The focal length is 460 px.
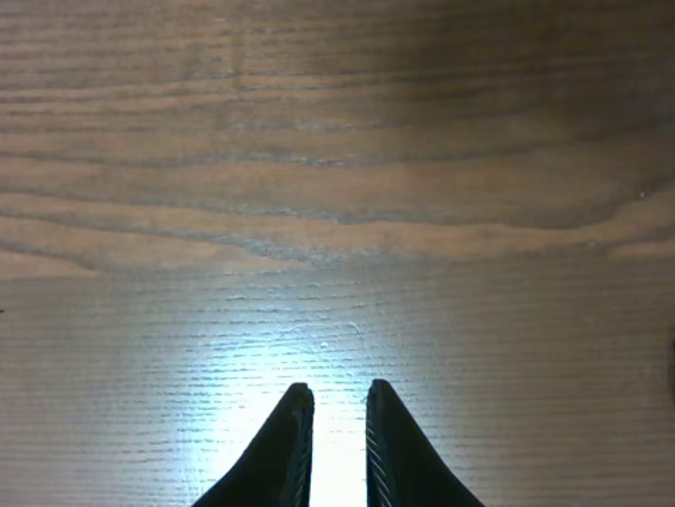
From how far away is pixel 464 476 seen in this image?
0.737 ft

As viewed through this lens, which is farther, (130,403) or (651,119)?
(130,403)

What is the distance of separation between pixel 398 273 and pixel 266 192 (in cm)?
7.3

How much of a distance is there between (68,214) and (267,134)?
107mm

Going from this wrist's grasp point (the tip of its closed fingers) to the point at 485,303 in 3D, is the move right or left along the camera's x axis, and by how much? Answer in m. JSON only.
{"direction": "right", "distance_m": 0.070}

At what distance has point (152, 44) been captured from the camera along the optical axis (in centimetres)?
21.1

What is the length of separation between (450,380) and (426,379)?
0.011 meters

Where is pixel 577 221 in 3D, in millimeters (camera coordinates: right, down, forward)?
(110, -14, 207)

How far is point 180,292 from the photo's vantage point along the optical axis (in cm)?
22.4

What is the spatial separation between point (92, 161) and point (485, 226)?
190 millimetres

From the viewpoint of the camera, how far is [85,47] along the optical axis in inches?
8.40

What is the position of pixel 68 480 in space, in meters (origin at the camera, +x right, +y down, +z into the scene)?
(-0.142, 0.120, 0.240)

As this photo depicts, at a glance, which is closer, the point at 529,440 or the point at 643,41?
the point at 643,41

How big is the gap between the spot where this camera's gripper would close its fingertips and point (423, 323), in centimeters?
12.9

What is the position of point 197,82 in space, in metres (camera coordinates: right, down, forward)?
(-0.065, -0.080, 0.212)

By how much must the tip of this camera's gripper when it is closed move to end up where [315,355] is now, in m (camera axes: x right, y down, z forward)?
(-0.011, 0.015, 0.128)

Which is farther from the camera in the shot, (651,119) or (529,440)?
(529,440)

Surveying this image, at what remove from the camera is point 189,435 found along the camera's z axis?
0.762 feet

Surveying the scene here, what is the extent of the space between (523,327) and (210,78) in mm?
187

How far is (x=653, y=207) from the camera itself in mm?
204

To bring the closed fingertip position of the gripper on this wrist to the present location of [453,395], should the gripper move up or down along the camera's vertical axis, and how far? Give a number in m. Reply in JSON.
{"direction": "down", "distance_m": 0.034}

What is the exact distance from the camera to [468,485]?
0.225m

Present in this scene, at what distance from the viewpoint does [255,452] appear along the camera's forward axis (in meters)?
0.065

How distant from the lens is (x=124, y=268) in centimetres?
22.4

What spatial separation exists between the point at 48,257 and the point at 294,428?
208 mm
